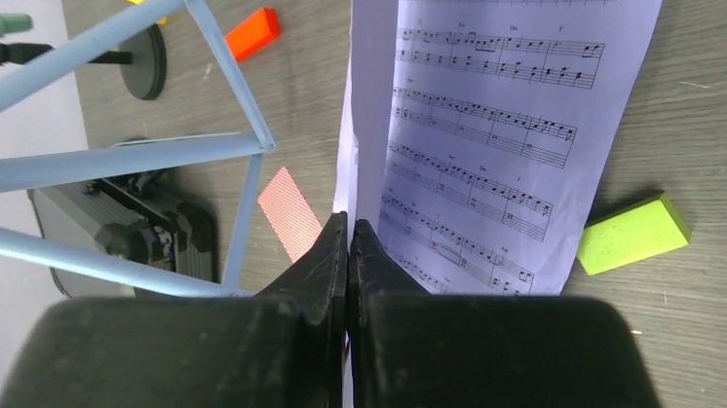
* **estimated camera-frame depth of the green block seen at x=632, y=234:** 8.4 inches
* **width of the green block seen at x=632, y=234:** 1.0 inches
